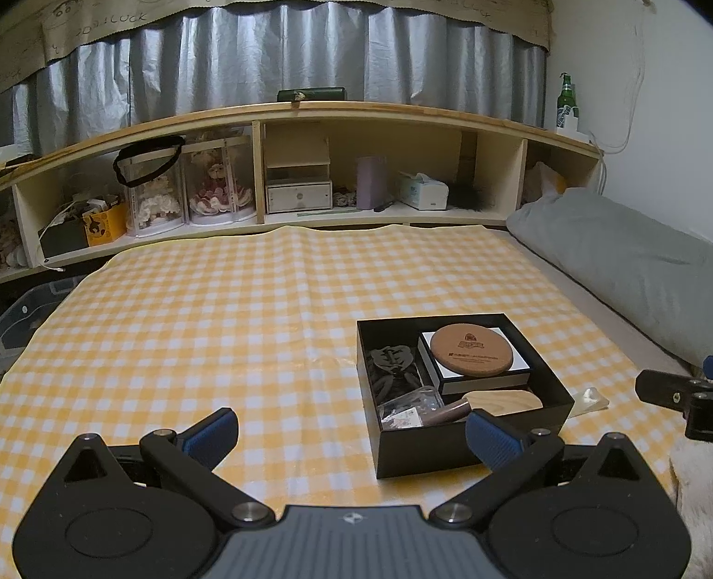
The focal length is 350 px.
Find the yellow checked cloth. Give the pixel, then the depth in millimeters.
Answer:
(214, 317), 491 millimeters

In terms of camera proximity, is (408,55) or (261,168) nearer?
(261,168)

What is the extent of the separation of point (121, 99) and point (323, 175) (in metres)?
0.740

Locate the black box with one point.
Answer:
(469,449)

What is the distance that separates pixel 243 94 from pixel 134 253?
0.574m

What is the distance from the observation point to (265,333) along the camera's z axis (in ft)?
1.540

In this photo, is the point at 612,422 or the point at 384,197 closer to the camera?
the point at 612,422

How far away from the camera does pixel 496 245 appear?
78.1cm

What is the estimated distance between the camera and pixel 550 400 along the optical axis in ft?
1.005

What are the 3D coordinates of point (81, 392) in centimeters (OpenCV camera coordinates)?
(-35.2, 11.8, 32.2)

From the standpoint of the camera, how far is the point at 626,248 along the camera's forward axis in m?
0.572

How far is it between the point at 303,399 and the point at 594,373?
0.410 meters

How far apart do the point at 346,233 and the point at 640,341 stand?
2.192 feet

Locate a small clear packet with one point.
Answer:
[411, 405]

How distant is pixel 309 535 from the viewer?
50 millimetres

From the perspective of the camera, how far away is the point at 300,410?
355 millimetres

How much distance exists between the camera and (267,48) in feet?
2.770

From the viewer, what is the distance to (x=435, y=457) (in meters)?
0.272

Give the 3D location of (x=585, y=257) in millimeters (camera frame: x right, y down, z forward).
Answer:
(499, -85, 636)

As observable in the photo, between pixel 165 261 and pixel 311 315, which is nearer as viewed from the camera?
pixel 311 315
